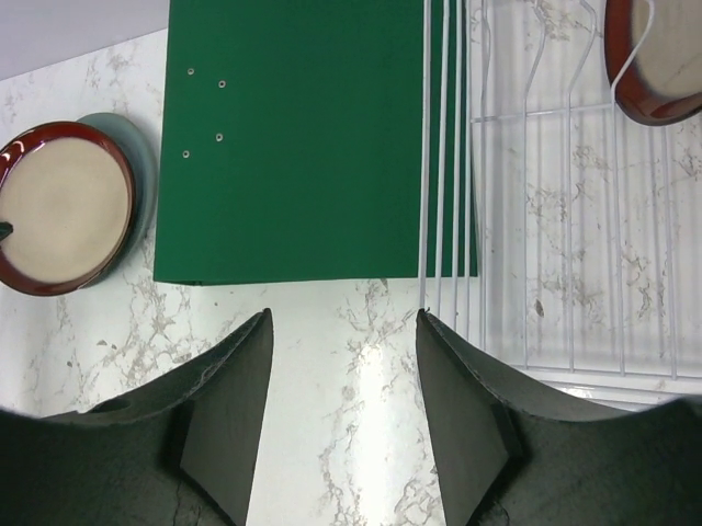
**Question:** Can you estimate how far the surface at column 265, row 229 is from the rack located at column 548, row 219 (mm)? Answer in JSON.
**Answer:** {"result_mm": 232}

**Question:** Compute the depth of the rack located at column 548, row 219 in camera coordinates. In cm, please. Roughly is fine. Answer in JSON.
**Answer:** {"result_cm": 33}

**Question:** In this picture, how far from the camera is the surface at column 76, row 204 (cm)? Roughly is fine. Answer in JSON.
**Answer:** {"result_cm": 50}

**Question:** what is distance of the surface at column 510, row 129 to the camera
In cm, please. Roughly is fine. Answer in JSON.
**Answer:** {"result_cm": 35}

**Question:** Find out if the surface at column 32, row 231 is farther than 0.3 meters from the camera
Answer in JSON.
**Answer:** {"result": true}

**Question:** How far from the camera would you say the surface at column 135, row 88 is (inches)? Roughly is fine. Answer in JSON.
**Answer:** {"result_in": 21}

